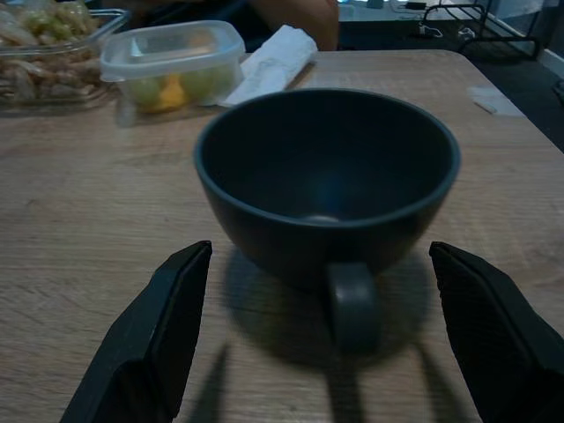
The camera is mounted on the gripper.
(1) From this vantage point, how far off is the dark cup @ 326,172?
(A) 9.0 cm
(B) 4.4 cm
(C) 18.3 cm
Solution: C
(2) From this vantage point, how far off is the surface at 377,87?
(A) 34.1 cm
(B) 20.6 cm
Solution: A
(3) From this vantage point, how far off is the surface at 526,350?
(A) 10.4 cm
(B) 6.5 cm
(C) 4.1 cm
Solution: B
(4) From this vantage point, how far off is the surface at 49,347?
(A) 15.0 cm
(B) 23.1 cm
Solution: A
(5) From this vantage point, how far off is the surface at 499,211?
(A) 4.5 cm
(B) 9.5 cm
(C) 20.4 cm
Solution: C
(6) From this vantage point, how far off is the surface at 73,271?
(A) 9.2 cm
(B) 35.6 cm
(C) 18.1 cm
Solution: C
